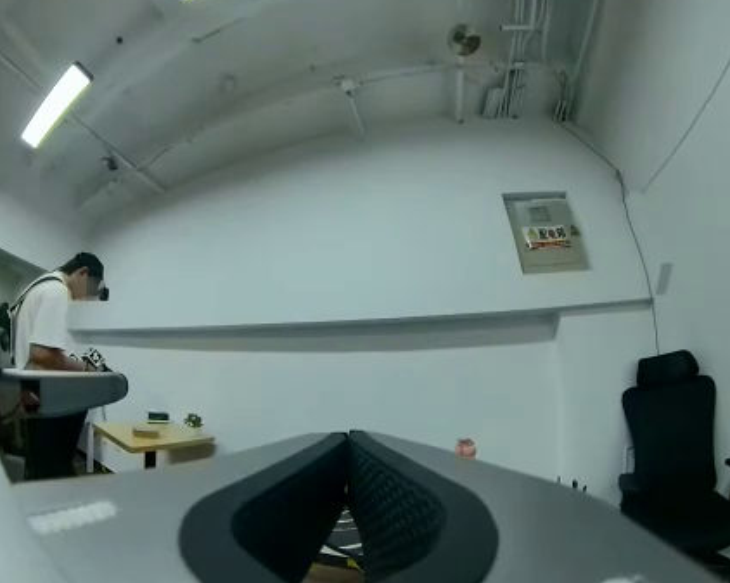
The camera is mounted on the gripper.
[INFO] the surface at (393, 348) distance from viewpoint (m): 1.46
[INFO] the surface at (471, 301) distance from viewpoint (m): 1.31
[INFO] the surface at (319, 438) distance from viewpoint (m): 0.09
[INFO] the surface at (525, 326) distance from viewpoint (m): 1.35
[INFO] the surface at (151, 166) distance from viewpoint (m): 2.12
